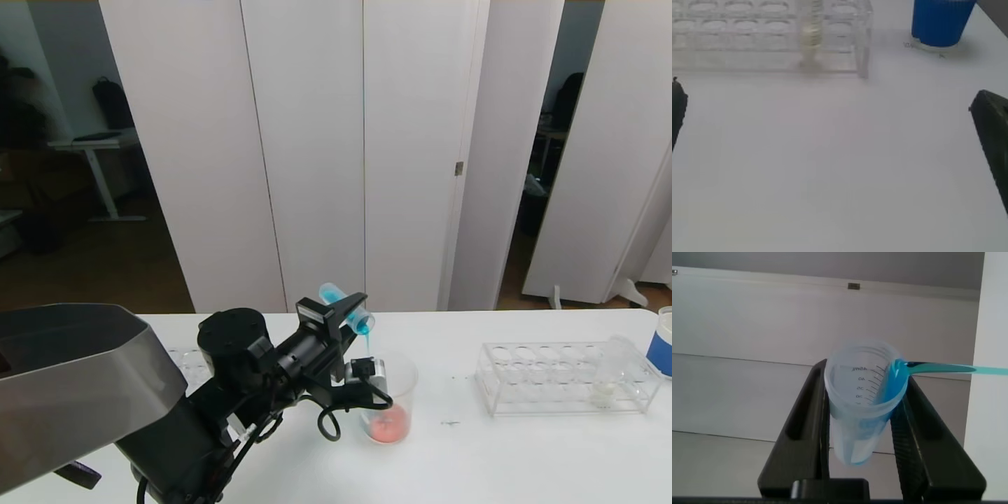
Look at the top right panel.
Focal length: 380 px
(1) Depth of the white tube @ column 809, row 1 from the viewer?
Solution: 373 mm
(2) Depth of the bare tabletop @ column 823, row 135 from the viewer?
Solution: 343 mm
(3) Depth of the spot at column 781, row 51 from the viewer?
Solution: 411 mm
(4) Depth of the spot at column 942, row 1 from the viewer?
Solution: 426 mm
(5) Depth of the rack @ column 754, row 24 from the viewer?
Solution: 386 mm
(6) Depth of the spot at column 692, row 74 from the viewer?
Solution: 397 mm
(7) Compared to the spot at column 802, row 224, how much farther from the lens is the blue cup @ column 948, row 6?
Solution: 157 mm
